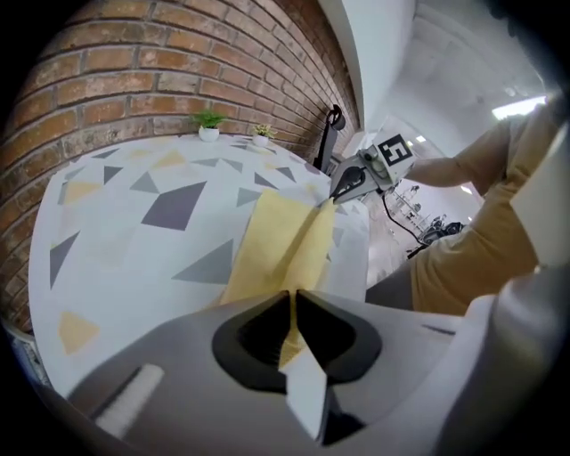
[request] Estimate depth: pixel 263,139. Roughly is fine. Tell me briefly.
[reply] About 0.45 m.
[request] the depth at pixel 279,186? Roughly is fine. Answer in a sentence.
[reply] Pixel 279,186 sits about 0.31 m away.
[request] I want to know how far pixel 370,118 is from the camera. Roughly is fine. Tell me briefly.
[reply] Looks like 1.64 m.
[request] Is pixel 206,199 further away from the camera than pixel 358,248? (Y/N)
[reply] N
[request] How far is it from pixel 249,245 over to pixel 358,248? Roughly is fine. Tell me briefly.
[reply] Just about 0.23 m.
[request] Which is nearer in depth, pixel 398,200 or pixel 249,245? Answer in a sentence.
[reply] Pixel 249,245 sits closer.
